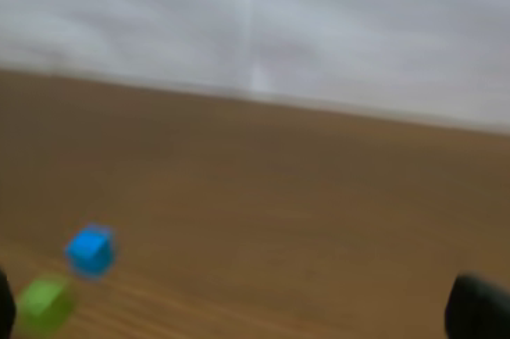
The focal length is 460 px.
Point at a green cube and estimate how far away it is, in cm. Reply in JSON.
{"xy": [45, 304], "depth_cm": 32.5}
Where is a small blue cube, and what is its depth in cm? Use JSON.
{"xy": [88, 250], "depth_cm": 37.8}
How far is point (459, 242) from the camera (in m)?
0.411
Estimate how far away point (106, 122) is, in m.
0.631
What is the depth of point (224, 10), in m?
0.636
